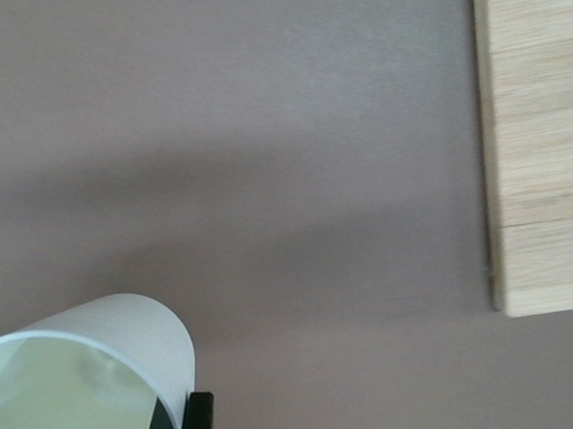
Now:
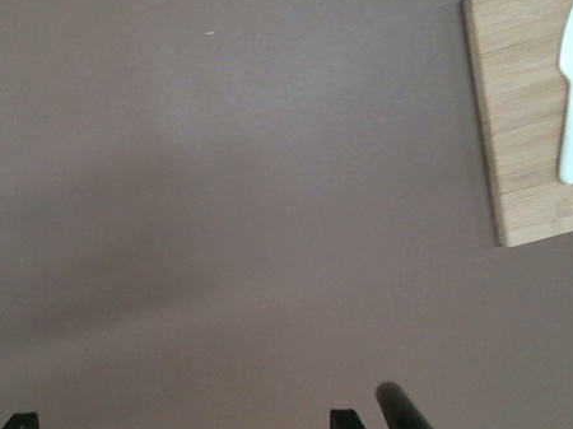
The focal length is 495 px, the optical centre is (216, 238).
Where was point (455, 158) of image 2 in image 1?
[430, 159]
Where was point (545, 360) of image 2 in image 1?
out of view
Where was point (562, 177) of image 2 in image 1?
out of view
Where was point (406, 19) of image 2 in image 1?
out of view
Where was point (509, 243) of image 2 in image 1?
[511, 311]
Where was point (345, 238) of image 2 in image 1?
[238, 274]
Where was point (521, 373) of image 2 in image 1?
out of view
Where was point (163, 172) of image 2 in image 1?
out of view
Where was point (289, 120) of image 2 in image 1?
[151, 71]
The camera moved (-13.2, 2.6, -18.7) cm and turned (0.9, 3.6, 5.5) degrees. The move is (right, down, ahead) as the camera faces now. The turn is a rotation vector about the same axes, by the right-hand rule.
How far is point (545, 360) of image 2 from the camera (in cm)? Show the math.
Match in image 1: out of view, so can't triangulate
Depth ≈ 52.3 cm
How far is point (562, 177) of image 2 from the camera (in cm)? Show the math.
Match in image 1: out of view, so can't triangulate
Depth ≈ 46.0 cm
